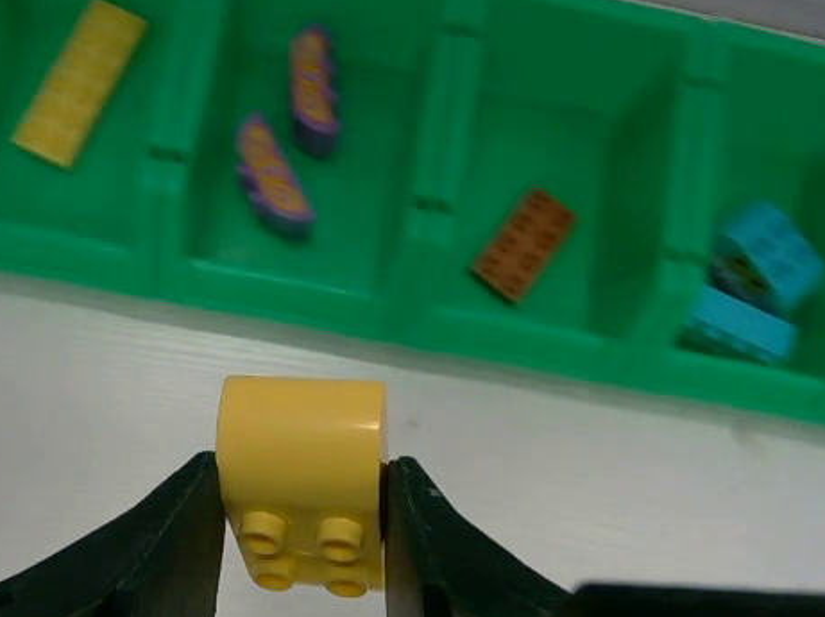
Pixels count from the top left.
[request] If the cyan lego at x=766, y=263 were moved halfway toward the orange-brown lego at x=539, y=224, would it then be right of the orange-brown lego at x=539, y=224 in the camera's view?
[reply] yes
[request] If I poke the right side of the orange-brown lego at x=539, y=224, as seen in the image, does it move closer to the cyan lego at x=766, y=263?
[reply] no
